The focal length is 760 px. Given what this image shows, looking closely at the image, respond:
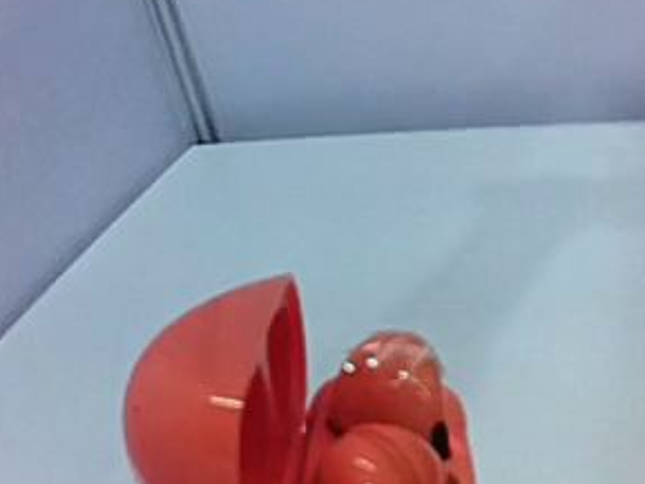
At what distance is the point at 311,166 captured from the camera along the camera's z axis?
90.5 centimetres

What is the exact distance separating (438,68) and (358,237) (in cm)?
29.0

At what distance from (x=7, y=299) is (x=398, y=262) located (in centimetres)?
42.0

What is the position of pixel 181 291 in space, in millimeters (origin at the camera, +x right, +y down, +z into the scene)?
(-137, 48, 736)

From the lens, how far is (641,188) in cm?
68.1

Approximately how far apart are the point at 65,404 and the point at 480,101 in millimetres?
598

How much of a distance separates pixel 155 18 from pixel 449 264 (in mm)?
582

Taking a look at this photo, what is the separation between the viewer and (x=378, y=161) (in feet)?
2.84

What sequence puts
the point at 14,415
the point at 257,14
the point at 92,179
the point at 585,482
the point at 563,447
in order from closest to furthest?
1. the point at 585,482
2. the point at 563,447
3. the point at 14,415
4. the point at 92,179
5. the point at 257,14

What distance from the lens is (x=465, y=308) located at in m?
0.60

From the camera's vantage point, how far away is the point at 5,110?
0.77 m

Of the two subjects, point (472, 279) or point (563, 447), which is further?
point (472, 279)

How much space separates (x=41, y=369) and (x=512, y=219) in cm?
46.6

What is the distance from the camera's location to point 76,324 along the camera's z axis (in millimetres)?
736

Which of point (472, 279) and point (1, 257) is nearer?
point (472, 279)

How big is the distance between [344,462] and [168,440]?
0.02m

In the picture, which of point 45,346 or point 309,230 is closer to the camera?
point 45,346

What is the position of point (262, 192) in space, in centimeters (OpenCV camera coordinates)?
(-6.9, -5.6, 87.1)

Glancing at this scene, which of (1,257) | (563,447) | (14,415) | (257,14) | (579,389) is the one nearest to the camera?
(563,447)

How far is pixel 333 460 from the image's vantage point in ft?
0.23

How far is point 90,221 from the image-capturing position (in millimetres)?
895

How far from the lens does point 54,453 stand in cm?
57.7

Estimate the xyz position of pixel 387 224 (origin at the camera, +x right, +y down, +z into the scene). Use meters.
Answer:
(0.064, -0.018, 0.748)
